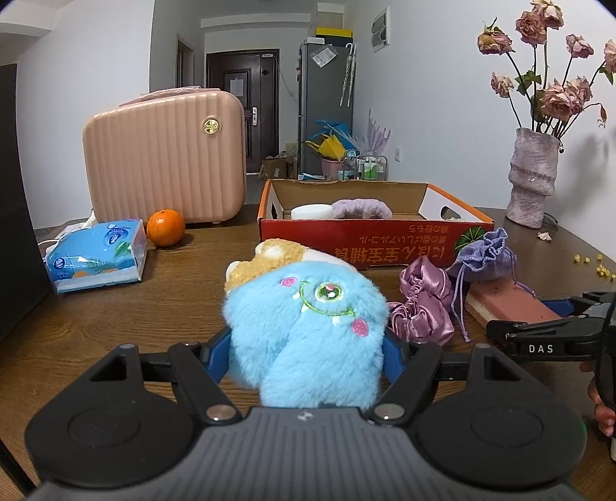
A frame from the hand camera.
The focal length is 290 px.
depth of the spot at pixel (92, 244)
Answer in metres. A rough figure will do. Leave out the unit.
0.30
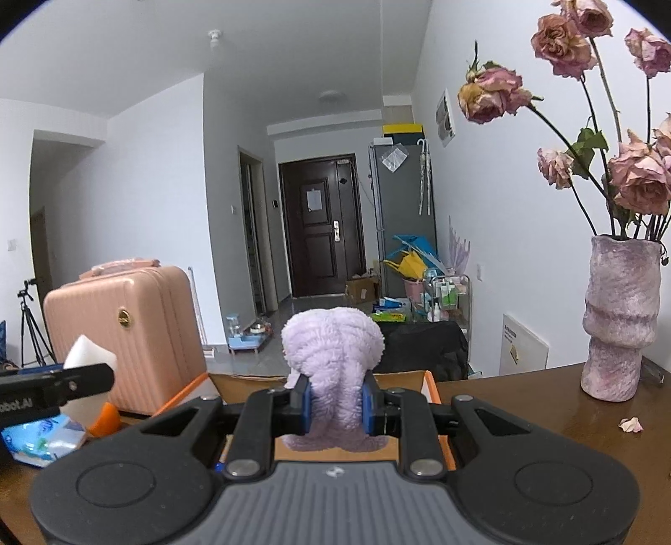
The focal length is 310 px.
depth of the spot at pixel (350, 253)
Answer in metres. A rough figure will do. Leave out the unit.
4.69
